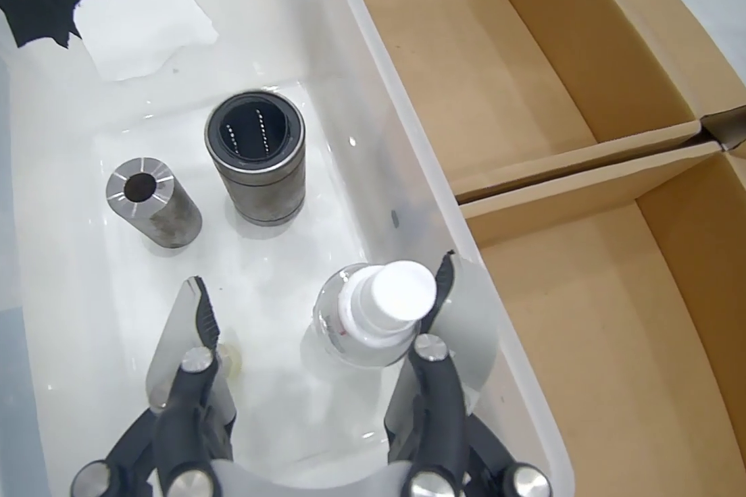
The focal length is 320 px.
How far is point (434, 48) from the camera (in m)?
0.267
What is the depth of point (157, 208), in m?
0.175
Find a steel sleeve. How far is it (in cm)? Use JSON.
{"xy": [156, 202], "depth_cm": 17.5}
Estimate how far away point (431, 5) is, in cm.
27.9
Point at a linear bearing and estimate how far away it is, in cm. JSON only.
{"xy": [260, 160], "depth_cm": 16.3}
